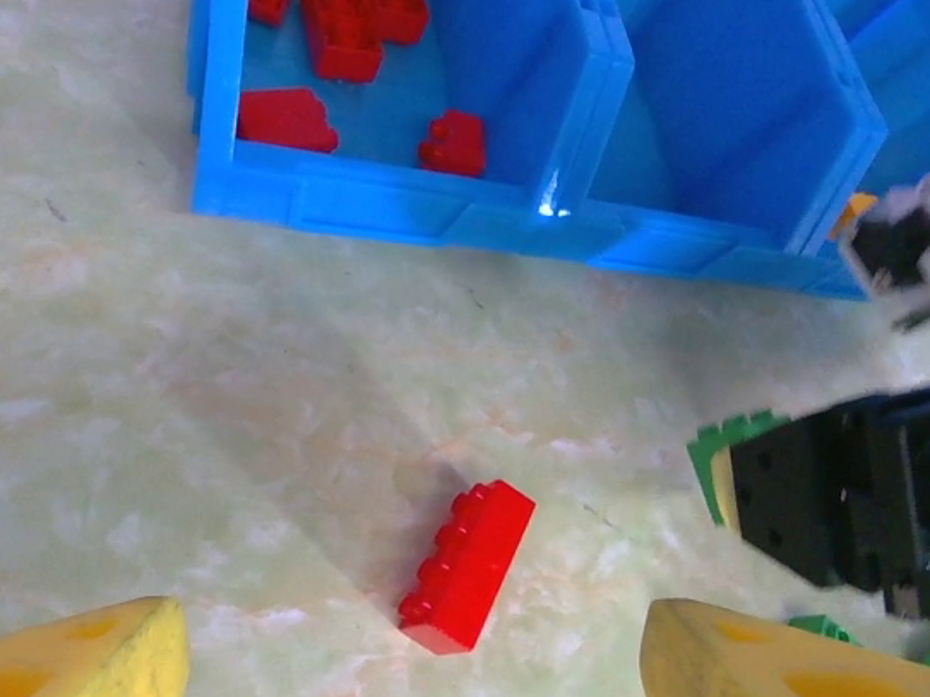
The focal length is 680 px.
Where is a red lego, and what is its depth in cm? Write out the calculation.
Location: (446, 612)
Endpoints: (426, 646), (509, 487)
Size in the image = √((509 − 426)² + (646 − 487)²) = 179 px
Real size ≈ 6.8 cm
Depth = focal length × real size ÷ size in the image = 680 × 6.8 ÷ 179 = 25.8 cm
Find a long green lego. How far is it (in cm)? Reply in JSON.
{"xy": [716, 432], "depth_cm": 29.4}
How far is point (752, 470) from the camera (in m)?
0.244
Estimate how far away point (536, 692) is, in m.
0.269
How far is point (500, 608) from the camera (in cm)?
27.8
